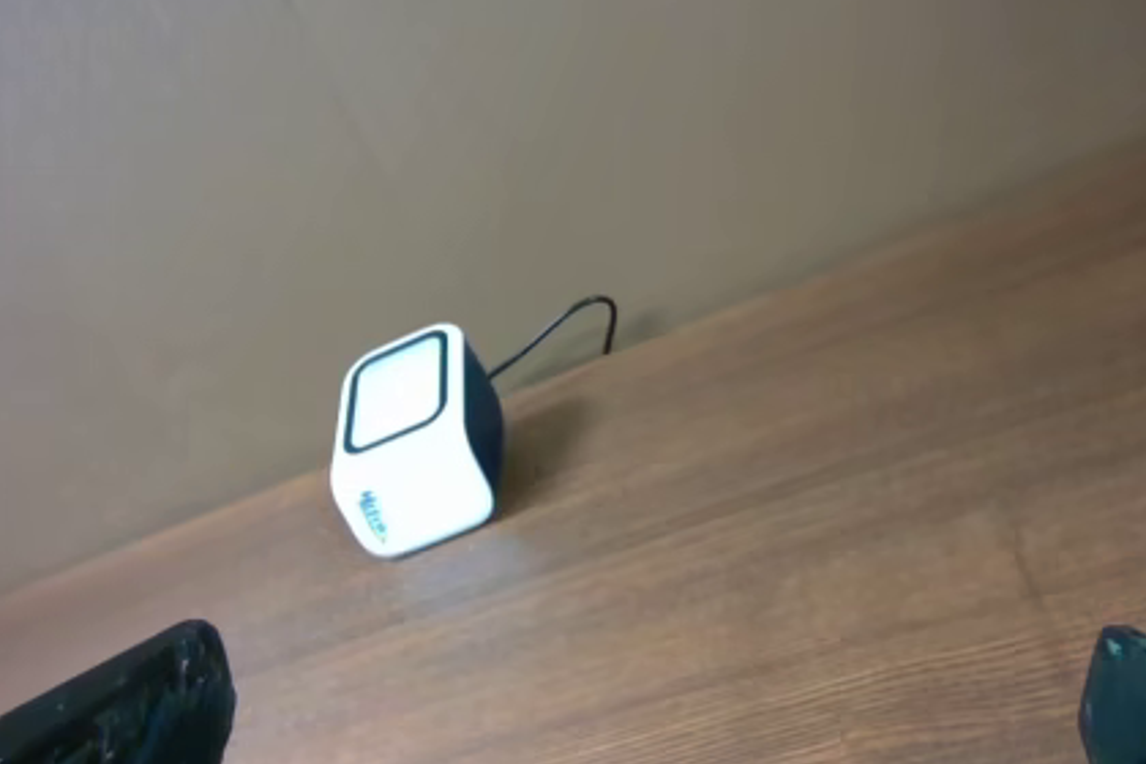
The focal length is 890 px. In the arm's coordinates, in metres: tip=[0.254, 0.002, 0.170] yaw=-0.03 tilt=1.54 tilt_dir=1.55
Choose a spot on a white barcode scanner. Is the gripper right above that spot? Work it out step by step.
White barcode scanner: at (421, 407)
Where the gripper would land: below the picture
Gap right in the picture ≈ -0.205 m
Gap up in the picture ≈ 0.379 m
Picture right, in the arm's axes = (cos(yaw), sin(yaw)) = (cos(-0.03), sin(-0.03)) = (1.000, -0.030)
Picture up, in the arm's axes = (-sin(yaw), cos(yaw)) = (0.030, 1.000)
Move = gap right * picture right + gap up * picture up = -0.205 * (1.000, -0.030) + 0.379 * (0.030, 1.000) = (-0.194, 0.385) m
Target = tip + move = (0.254, 0.002) + (-0.194, 0.385) = (0.060, 0.387) m
Length of the move = sqrt((-0.194)^2 + 0.385^2) = 0.431 m
Lined up (within 0.02 m)? 0.431 >= 0.02, so no
